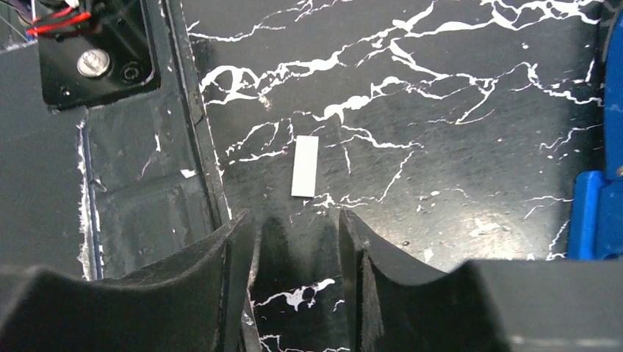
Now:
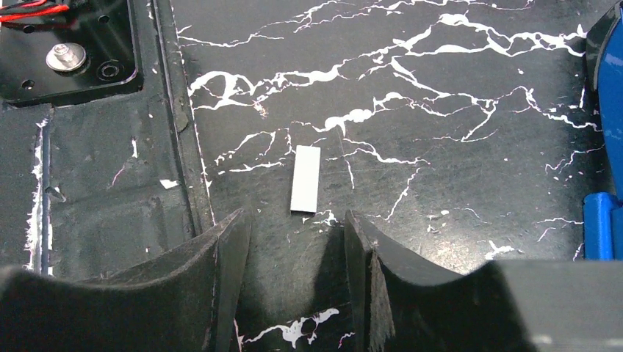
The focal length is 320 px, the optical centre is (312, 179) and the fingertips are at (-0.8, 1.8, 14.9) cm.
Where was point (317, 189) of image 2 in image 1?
[315, 176]
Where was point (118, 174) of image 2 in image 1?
[146, 166]
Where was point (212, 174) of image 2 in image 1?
[224, 164]
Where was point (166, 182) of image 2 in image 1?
[186, 172]
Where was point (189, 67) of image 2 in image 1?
[199, 64]
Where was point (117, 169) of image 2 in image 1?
[145, 161]
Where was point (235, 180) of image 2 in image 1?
[244, 168]
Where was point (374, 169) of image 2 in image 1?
[369, 154]
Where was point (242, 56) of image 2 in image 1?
[247, 49]
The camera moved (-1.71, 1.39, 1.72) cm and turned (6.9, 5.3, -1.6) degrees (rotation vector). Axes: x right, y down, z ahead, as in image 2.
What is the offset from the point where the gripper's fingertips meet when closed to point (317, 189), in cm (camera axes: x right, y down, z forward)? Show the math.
In image 1: (315, 176)
Lens distortion: small
Without the rotation = (315, 176) rotated by (-6.9, -5.3, 1.6) degrees = (285, 214)
Disparity in x = 285 - 317 = -32 px
Pixels from centre = 285 - 312 = -27 px
Depth = (focal length × move right - pixels from centre × move ahead) / disparity = (320 × (-1.71) - (-27) × 1.72) / (-32) = (-547.2 - (-46.44)) / (-32) = -500.76 / (-32) = 15.6 cm
Right of the camera = (x - centre x) × depth / focal length = (317 - 312) × 15.6 / 320 = 0.2 cm
Down from the camera = (y - centre y) × depth / focal length = (189 - 179) × 15.6 / 320 = 0.5 cm
From the fingertips = (right, down, depth) - fingertips = (0.2, 0.5, 15.6) - (-0.8, 1.8, 14.9) = (1.0, -1.3, 0.7) cm
Would the fingertips close on that exact spot? maybe
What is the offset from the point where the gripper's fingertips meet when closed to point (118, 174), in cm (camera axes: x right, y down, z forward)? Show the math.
In image 1: (146, 166)
Lens distortion: small
Without the rotation = (146, 166) rotated by (-6.9, -5.3, 1.6) degrees = (106, 200)
Disparity in y = 200 - 174 = 26 px
Pixels from centre = 200 - 179 = 21 px
Depth = (focal length × move down - pixels from centre × move ahead) / disparity = (320 × 1.39 - 21 × 1.72) / 26 = (444.8 - 36.12) / 26 = 408.68 / 26 = 15.7 cm
Right of the camera = (x - centre x) × depth / focal length = (118 - 312) × 15.7 / 320 = -9.5 cm
Down from the camera = (y - centre y) × depth / focal length = (174 - 179) × 15.7 / 320 = -0.2 cm
From the fingertips = (right, down, depth) - fingertips = (-9.5, -0.2, 15.7) - (-0.8, 1.8, 14.9) = (-8.7, -2.0, 0.8) cm
Would the fingertips close on that exact spot? no
